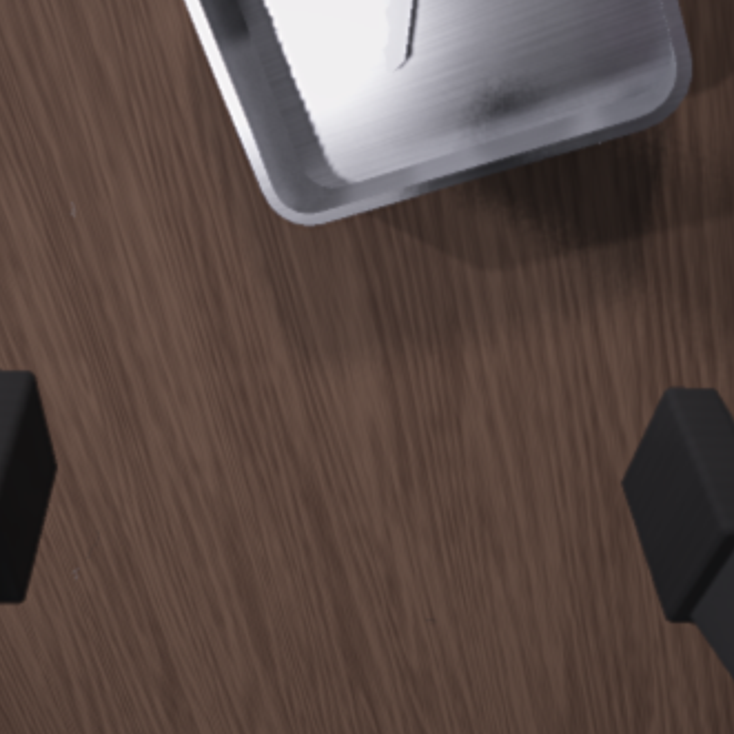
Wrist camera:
From the lens, the spot at x=391, y=371 is about 24.8 cm away.
The depth of the spot at x=606, y=566 is 26.1 cm.
The segment joining the spot at x=169, y=511 and the spot at x=606, y=566 has a length of 13.7 cm.
The camera sees the spot at x=404, y=63 at a depth of 20.4 cm.
